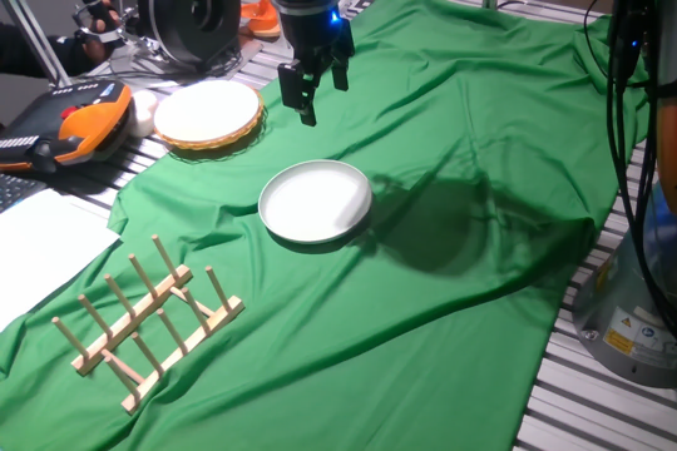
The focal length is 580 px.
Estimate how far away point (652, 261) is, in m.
0.671
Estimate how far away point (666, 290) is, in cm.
66.5
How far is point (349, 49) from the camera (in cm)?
82.8
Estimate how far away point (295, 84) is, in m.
0.735
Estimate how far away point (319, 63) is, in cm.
75.8
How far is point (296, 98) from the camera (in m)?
0.749
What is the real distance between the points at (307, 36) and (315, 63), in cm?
4.7
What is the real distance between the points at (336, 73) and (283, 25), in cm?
13.5
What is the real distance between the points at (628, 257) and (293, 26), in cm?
49.7
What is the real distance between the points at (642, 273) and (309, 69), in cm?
48.8
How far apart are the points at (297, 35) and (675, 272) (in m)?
0.532
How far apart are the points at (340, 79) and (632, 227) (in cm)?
45.6
